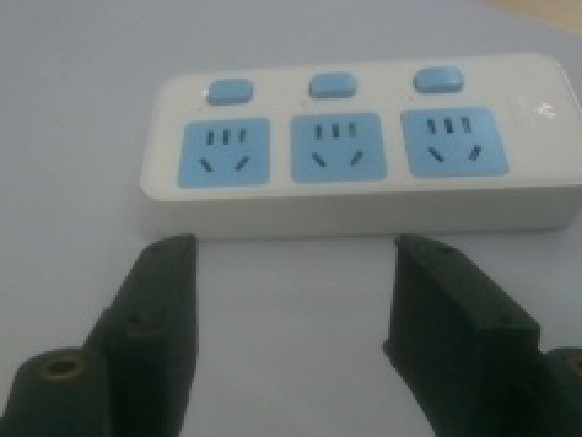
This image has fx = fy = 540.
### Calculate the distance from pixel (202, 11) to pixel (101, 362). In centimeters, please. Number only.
28.4

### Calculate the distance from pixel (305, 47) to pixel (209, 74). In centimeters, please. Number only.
7.5

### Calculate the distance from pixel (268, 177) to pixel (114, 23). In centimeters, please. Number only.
17.8

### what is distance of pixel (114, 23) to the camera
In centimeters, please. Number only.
30.9

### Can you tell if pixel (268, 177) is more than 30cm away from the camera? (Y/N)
N

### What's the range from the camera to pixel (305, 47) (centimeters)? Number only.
28.7

